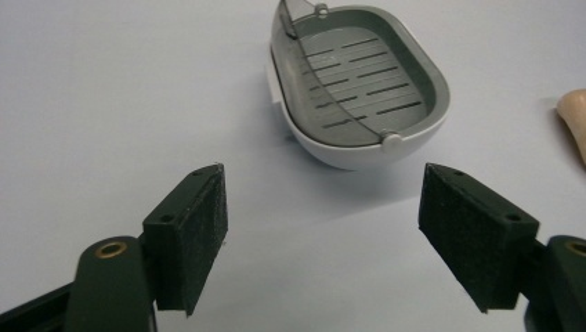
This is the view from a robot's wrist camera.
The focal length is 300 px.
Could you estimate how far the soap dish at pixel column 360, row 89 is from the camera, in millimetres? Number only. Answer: 183
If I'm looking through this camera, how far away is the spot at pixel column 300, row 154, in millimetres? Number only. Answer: 190
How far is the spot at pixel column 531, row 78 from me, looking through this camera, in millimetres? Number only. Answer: 276
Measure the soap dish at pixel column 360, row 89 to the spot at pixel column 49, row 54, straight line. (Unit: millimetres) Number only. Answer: 227
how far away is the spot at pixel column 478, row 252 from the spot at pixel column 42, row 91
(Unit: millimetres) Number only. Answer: 256
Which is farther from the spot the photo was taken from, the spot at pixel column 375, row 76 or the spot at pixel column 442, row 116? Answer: spot at pixel column 375, row 76
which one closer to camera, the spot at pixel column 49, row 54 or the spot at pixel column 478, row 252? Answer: spot at pixel column 478, row 252
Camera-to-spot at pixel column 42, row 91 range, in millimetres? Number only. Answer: 197
